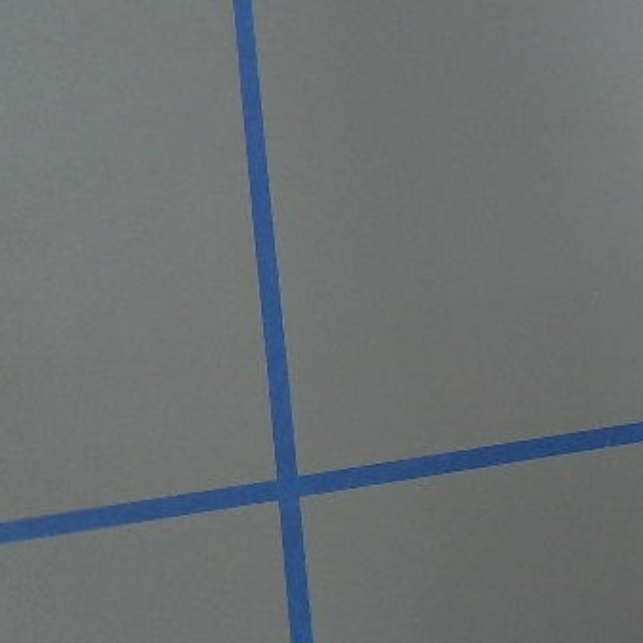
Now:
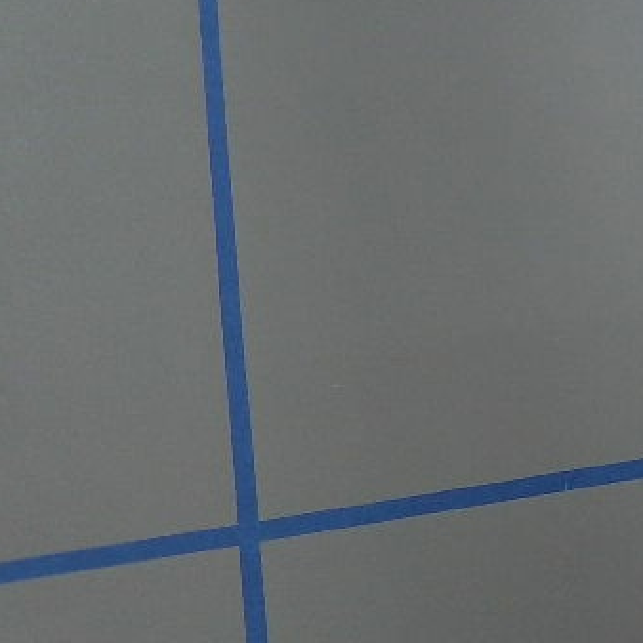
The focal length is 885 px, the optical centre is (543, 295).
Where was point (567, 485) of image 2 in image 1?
[609, 441]
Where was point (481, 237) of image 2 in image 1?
[519, 191]
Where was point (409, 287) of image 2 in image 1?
[446, 241]
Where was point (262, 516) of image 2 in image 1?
[302, 471]
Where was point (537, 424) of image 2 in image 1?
[577, 380]
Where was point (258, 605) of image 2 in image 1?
[300, 561]
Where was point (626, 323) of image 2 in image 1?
out of view
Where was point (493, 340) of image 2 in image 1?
[532, 295]
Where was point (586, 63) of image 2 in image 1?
[624, 13]
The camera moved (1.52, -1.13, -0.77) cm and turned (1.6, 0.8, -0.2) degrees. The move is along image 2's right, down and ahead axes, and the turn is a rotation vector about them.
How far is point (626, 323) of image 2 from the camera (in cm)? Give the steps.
In image 1: out of view, so can't triangulate
Depth by eye ≈ 49.2 cm
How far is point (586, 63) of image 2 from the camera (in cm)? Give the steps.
In image 1: (624, 13)
Lens distortion: small
Without the rotation = (624, 13) rotated by (-1.6, -0.8, 0.2) degrees = (612, 41)
Disparity in x = 612 - 586 = 26 px
Pixels from centre = 612 - 543 = 69 px
Depth = (focal length * move right - pixels from centre * move ahead) / disparity = (885 * 1.52 - 69 * (-0.77)) / 26 = (1345.2 - (-53.13)) / 26 = 1398.33 / 26 = 53.8 cm
